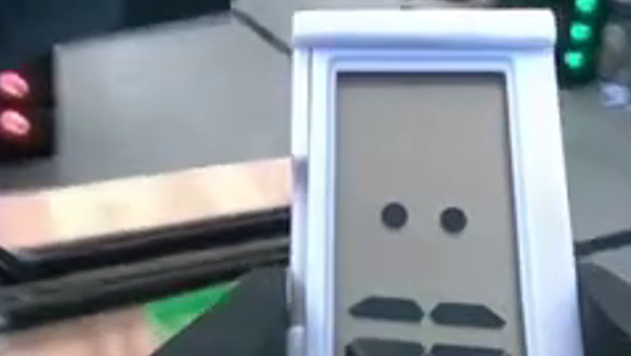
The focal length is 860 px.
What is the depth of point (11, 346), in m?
0.575
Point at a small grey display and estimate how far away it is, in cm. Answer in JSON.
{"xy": [430, 354], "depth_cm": 9.7}
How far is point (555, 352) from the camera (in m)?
0.097
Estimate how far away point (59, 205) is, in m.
0.744
